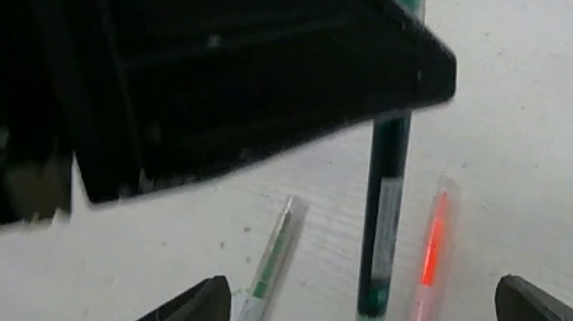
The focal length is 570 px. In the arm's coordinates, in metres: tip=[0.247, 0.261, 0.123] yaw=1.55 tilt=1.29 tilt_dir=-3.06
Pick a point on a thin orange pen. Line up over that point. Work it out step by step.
Thin orange pen: at (428, 295)
Going straight down, the gripper lands at: (369, 279)
Error right in the picture ≈ -0.005 m, after correcting for the viewing angle (in raw pixels, the point is right of the landing spot)
Error up in the picture ≈ 0.019 m, after correcting for the viewing angle (in raw pixels, the point is below the landing spot)
Picture right, in the arm's axes = (cos(yaw), sin(yaw)) = (cos(1.55), sin(1.55)) = (0.021, 1.000)
Picture up, in the arm's axes = (-sin(yaw), cos(yaw)) = (-1.000, 0.021)
Move = error right * picture right + error up * picture up = -0.005 * (0.021, 1.000) + 0.019 * (-1.000, 0.021) = (-0.019, -0.005) m
New position = tip + move = (0.247, 0.261) + (-0.019, -0.005) = (0.228, 0.256) m
Length of the move = sqrt((-0.019)^2 + (-0.005)^2) = 0.01965 m
Lined up before moving (within 0.02 m)? 0.01965 < 0.02, so yes
